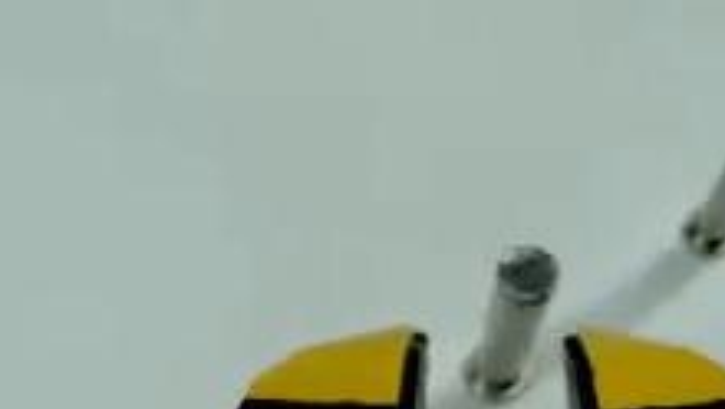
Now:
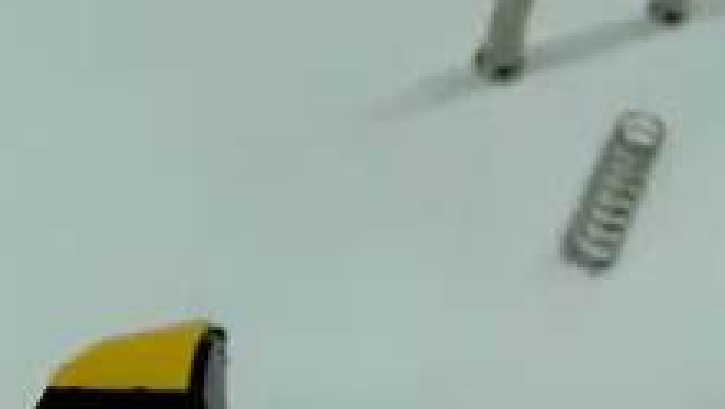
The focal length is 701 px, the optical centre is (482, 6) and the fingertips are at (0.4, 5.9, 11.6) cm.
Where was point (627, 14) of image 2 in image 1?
[654, 248]
